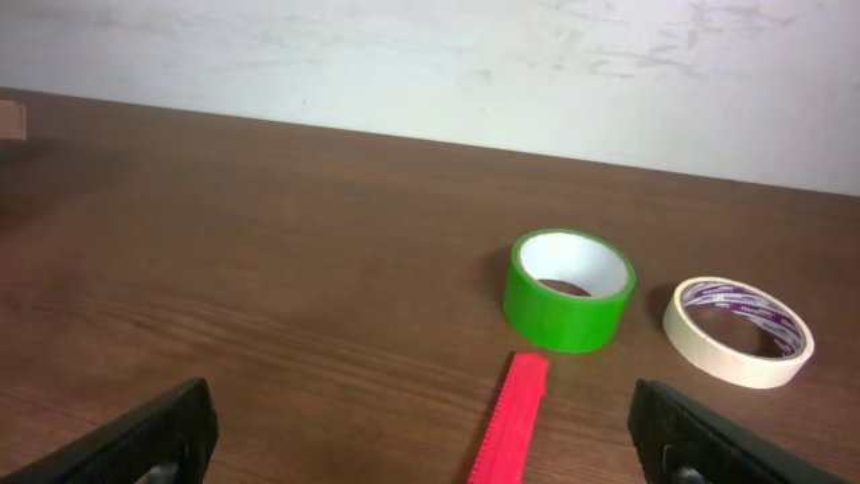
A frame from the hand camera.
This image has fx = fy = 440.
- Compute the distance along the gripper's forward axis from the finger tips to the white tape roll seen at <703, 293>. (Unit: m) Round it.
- 0.24 m.
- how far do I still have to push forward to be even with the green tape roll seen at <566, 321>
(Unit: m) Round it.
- 0.18 m.
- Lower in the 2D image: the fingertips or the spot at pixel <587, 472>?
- The spot at pixel <587, 472>.
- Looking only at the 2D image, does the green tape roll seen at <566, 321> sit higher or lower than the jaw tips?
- Higher.
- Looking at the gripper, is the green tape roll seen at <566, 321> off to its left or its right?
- Right.
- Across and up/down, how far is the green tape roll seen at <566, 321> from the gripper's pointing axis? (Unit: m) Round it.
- Right 0.10 m; down 0.11 m.
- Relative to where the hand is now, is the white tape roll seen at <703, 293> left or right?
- Right.
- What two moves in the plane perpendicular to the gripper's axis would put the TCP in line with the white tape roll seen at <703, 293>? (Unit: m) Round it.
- Right 0.23 m; down 0.12 m.
